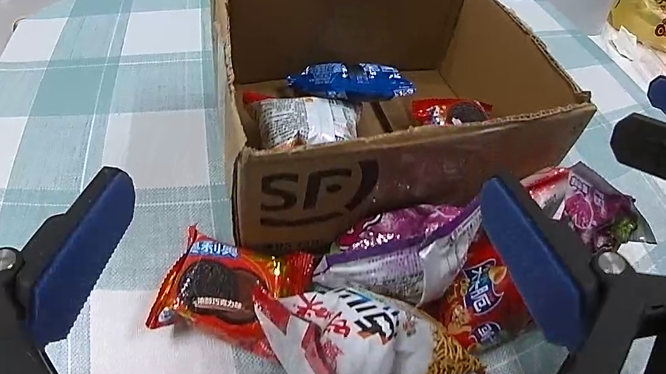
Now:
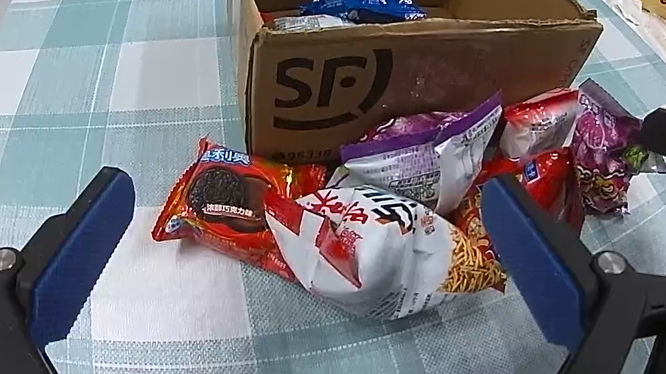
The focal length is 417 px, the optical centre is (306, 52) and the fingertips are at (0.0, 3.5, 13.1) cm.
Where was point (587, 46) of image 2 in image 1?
[579, 127]
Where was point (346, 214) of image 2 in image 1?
[330, 324]
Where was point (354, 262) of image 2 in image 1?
out of view
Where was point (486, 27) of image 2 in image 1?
[475, 129]
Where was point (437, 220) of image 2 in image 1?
[419, 323]
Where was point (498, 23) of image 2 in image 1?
[488, 124]
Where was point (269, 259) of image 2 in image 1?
[259, 346]
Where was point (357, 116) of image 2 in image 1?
[344, 214]
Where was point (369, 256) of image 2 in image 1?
[349, 371]
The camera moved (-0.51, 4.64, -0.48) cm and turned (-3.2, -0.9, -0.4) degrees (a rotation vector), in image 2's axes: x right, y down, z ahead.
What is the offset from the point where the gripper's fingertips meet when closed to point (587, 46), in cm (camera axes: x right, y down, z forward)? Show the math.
In image 1: (579, 127)
Lens distortion: too large to triangulate
Estimated depth ~ 25.5 cm
Right of the camera ~ 20.7 cm
Down from the camera ~ -0.4 cm
From the fingertips = (right, down, depth) - fingertips = (20.7, -0.4, 25.5) - (0.0, 3.5, 13.1) = (20.7, -3.9, 12.4) cm
Between the fingers? no
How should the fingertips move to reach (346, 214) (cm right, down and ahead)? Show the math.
In image 1: (330, 324)
Lens distortion: too large to triangulate
Estimated depth ~ 18.0 cm
Right of the camera ~ 1.9 cm
Down from the camera ~ 7.4 cm
From the fingertips = (right, down, depth) - fingertips = (1.9, 7.4, 18.0) - (0.0, 3.5, 13.1) = (1.9, 3.9, 4.9) cm
Between the fingers? no
